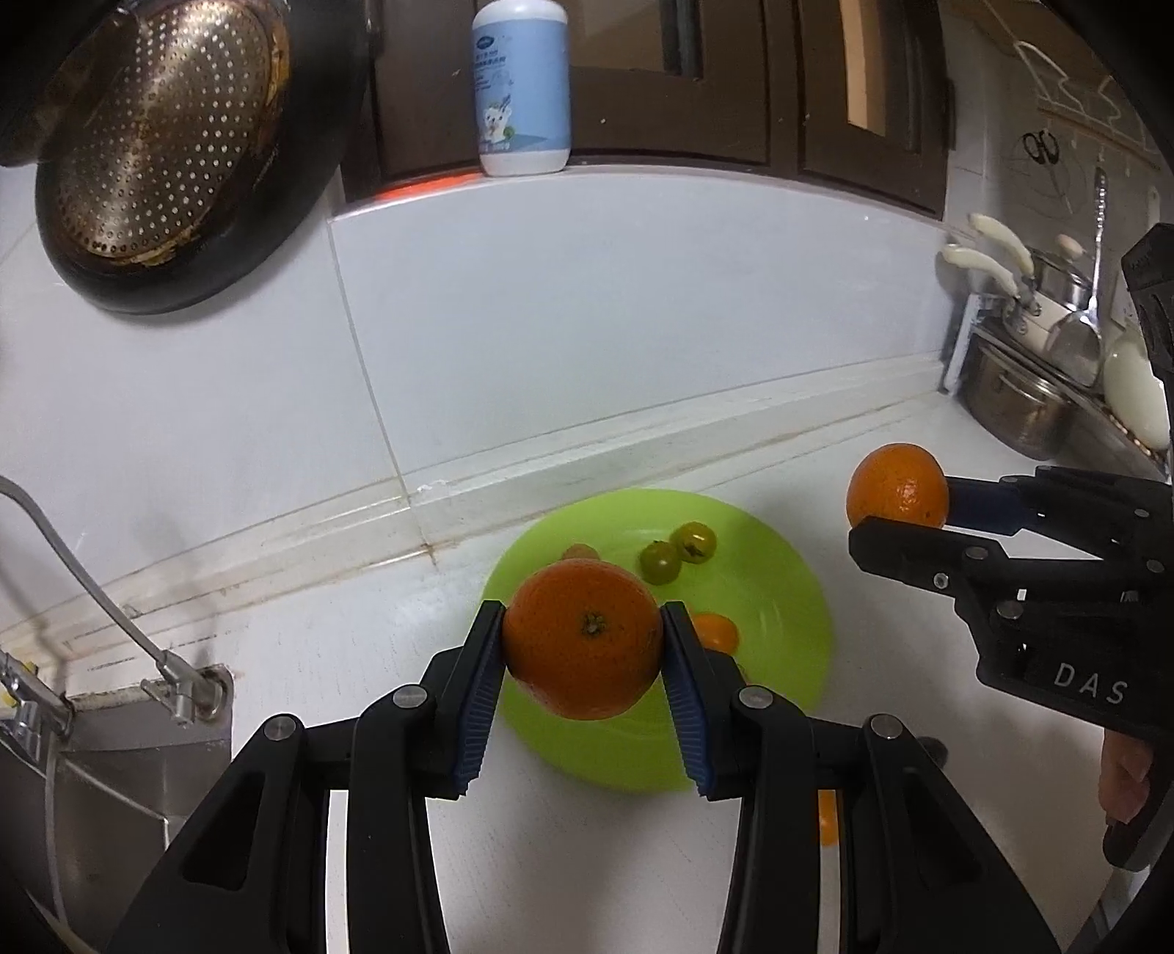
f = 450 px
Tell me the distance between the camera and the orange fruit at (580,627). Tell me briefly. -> About 9.8 cm.
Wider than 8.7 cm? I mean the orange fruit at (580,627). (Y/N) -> N
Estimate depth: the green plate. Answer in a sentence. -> It's roughly 28.1 cm from the lens.
